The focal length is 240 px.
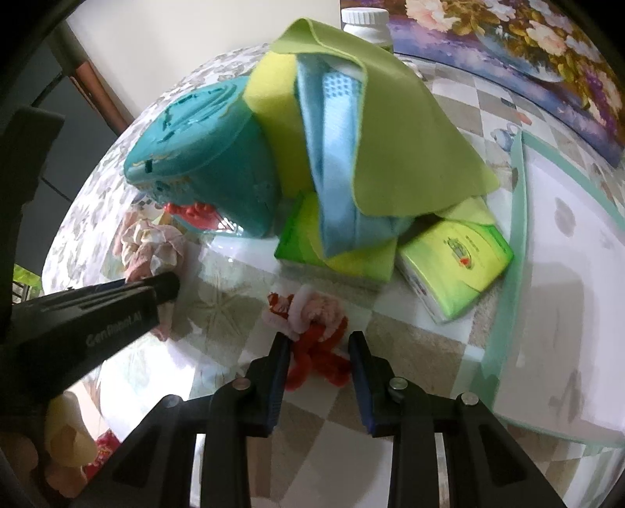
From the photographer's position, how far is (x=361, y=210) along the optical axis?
85mm

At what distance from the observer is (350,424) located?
0.108 meters

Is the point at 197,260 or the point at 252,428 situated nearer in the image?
the point at 252,428

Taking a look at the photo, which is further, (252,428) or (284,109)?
(284,109)

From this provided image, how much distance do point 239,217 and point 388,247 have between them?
79 mm

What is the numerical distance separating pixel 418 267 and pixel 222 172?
0.331 feet

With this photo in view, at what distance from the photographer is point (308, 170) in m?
0.121

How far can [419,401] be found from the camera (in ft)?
0.209

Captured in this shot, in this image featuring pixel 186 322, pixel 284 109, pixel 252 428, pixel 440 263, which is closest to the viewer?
pixel 252 428

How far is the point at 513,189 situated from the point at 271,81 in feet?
0.648

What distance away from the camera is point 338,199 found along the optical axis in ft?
0.283

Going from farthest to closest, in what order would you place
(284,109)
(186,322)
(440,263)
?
(186,322) > (440,263) > (284,109)

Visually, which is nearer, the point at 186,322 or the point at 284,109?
the point at 284,109

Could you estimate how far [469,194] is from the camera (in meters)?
0.124

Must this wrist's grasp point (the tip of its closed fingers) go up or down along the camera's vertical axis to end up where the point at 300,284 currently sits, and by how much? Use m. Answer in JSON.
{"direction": "up", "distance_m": 0.031}

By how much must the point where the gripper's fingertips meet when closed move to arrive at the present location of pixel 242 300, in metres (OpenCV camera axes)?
(-0.047, -0.021, 0.013)

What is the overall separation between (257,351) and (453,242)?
0.406 ft

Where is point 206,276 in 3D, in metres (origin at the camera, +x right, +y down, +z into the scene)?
(-0.075, 0.001, 0.151)

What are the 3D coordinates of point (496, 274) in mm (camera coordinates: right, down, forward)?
(97, 0, 103)

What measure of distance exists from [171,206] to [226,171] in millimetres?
48

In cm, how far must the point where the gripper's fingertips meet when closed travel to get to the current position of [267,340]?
2.9

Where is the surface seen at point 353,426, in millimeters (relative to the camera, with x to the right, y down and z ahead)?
(19, 80, 108)

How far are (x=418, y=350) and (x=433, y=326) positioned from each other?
1.6 cm

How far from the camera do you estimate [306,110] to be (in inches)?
2.85

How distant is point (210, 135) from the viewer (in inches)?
2.91

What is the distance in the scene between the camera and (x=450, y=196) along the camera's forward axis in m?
0.114

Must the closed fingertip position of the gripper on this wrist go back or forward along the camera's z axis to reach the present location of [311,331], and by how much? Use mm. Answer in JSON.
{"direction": "back", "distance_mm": 18}
